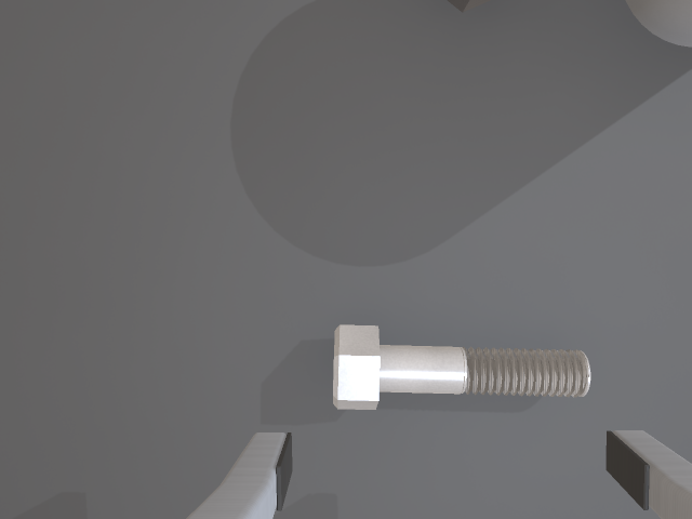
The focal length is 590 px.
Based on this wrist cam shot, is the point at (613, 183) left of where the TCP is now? No.
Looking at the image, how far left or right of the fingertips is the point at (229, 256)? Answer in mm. Left: 67 mm.
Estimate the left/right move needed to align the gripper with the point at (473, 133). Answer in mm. Right: 17 mm.
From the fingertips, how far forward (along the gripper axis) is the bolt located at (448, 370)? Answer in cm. Approximately 4.8 cm.
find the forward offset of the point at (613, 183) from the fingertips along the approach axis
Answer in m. Approximately 0.070 m.
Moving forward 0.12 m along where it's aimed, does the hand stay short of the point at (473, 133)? No.
